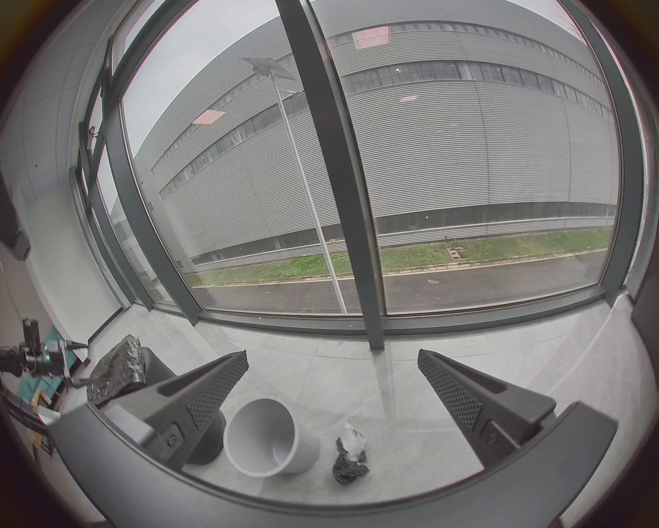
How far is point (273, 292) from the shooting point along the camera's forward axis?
0.953 metres

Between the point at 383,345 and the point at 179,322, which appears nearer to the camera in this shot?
the point at 383,345

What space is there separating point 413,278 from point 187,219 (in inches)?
48.06

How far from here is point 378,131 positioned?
0.452 metres

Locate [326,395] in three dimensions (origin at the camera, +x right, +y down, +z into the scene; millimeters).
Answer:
(-10, 517, 609)

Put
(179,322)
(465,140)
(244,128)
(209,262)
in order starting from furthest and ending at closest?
(179,322)
(209,262)
(244,128)
(465,140)

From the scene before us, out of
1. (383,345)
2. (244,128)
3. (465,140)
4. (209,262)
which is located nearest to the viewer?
(465,140)

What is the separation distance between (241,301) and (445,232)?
46.48 inches

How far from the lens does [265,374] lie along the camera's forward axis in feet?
2.477

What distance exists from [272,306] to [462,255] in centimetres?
98.9

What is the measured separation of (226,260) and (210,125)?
26.99 inches

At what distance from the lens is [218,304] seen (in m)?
1.209

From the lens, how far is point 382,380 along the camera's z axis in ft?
1.993

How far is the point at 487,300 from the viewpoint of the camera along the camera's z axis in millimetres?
636

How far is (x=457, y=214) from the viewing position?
0.514m

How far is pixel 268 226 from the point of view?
0.740 meters

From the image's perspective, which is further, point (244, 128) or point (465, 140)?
point (244, 128)

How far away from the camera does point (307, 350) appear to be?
833 millimetres

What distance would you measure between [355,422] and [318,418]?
0.139m

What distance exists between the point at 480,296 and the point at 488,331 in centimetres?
16.5

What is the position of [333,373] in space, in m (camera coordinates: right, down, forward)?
(0.016, 0.466, 0.690)

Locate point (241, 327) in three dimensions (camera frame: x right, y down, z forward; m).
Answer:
(-0.601, 0.431, 1.105)

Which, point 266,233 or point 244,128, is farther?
point 266,233
